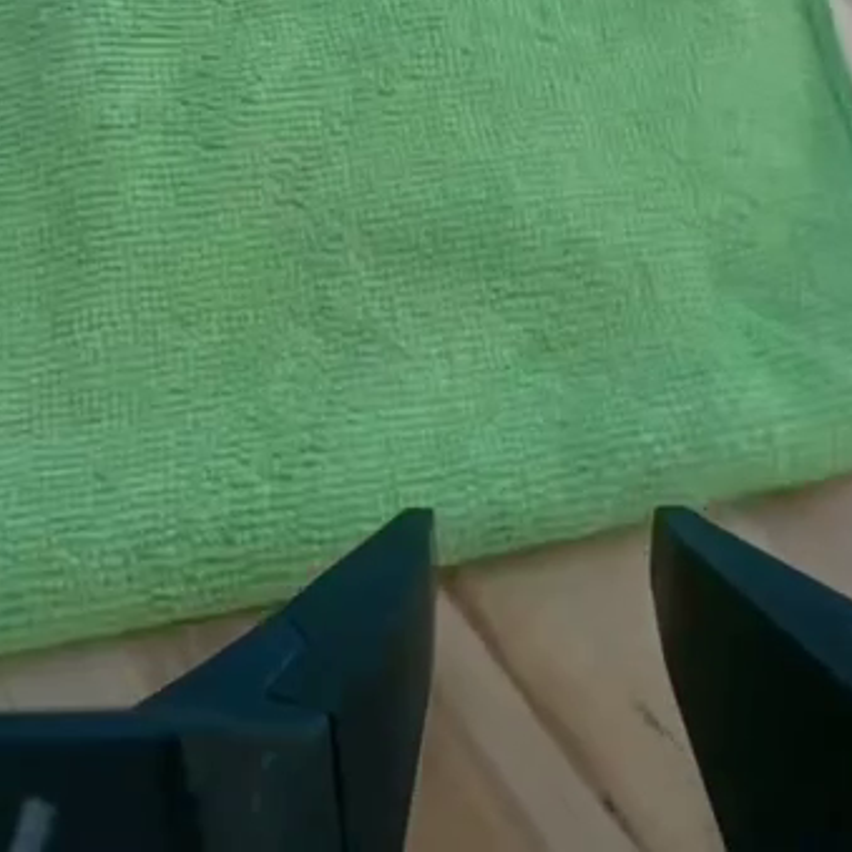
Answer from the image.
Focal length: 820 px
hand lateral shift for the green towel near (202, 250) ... left 5.9 centimeters
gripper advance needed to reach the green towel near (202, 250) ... 4.8 centimeters
